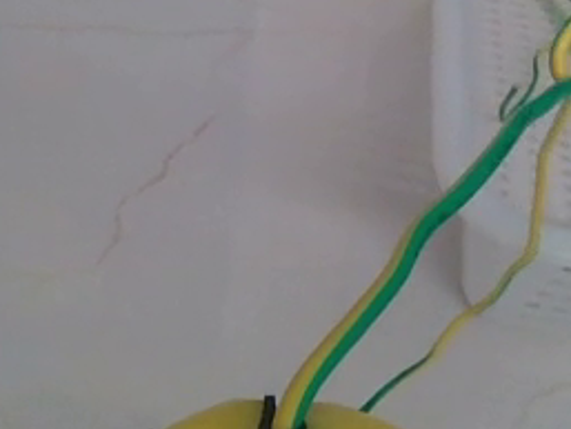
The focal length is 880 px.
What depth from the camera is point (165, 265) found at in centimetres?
36.9

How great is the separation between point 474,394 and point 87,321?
15.4 centimetres

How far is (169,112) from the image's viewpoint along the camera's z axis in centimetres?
42.1

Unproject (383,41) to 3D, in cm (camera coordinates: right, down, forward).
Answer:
(5.3, -9.4, 46.8)

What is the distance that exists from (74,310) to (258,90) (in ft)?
0.487

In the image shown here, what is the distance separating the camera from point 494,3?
0.489 metres

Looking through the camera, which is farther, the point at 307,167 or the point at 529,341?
the point at 307,167

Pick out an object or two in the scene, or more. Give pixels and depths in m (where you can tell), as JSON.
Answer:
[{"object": "counter", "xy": [114, 150], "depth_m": 0.403}, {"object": "green-yellow cable", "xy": [434, 218]}]

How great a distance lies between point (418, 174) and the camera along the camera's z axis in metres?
0.414

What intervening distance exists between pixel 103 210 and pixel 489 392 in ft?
0.582

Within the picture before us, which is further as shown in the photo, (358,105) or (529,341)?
(358,105)

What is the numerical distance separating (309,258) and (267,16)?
15.8cm

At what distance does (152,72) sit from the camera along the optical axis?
17.14 inches

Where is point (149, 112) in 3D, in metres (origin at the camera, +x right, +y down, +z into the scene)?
(-0.066, -0.050, 0.420)

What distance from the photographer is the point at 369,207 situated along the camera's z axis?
0.400m

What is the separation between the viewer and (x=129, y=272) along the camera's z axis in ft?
1.198

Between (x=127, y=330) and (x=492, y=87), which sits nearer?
(x=127, y=330)

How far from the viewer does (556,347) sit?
0.368 meters
